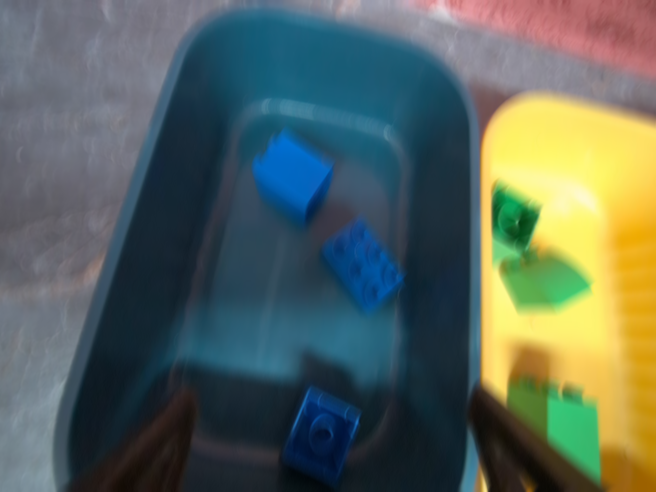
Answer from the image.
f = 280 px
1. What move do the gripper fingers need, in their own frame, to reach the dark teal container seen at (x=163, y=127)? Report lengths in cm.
7.8 cm to the left; 7.5 cm up; 8.0 cm forward
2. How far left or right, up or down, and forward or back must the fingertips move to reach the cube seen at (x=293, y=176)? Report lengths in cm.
2.1 cm to the left; 4.6 cm up; 10.5 cm forward
